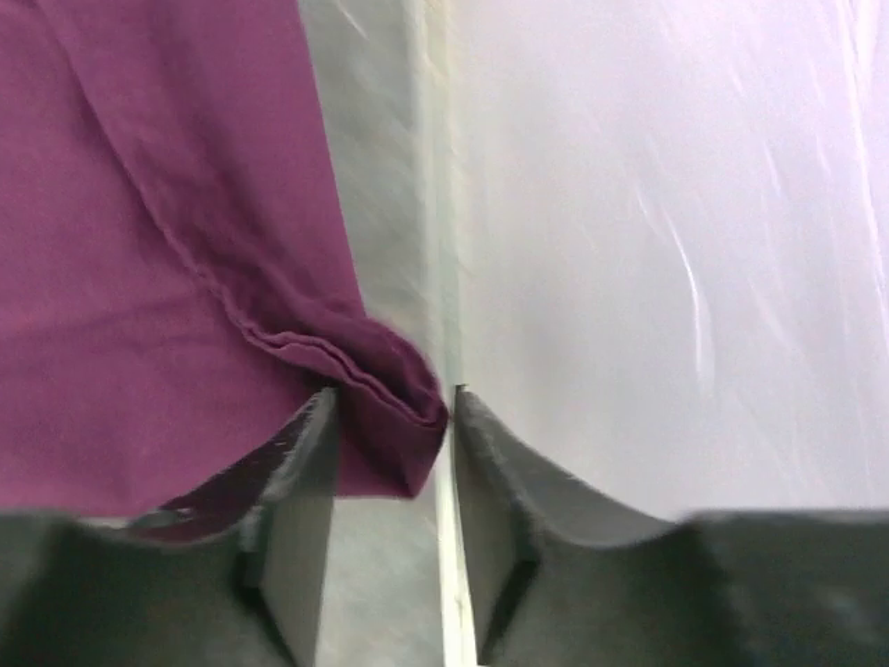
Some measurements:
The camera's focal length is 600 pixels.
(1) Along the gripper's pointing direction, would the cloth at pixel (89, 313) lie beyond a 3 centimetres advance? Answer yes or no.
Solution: Yes
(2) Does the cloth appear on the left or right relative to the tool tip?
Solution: Left
